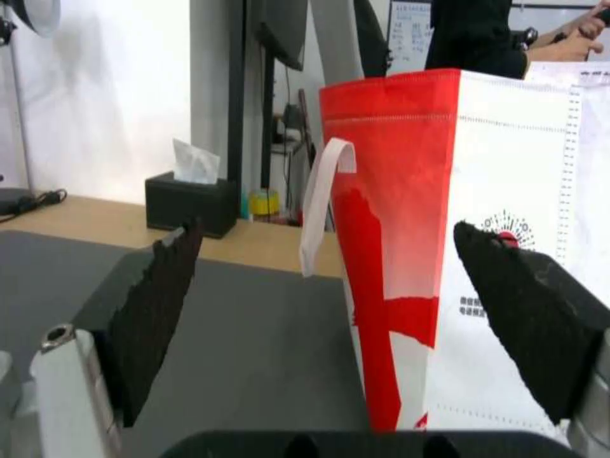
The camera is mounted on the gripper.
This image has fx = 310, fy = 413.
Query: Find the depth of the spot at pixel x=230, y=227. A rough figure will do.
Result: 84 centimetres
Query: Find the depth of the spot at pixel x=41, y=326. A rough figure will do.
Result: 44 centimetres
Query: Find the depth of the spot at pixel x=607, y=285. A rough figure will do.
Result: 22 centimetres
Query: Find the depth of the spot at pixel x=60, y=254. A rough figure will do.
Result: 63 centimetres
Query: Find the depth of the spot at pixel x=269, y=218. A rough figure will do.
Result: 115 centimetres
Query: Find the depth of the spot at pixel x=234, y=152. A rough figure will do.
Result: 104 centimetres
